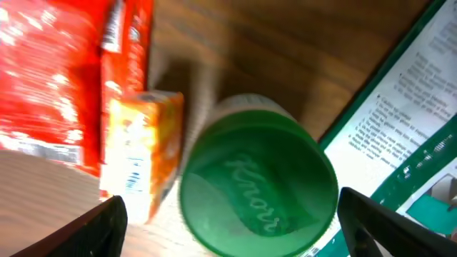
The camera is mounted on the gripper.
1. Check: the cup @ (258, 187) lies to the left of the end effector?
nope
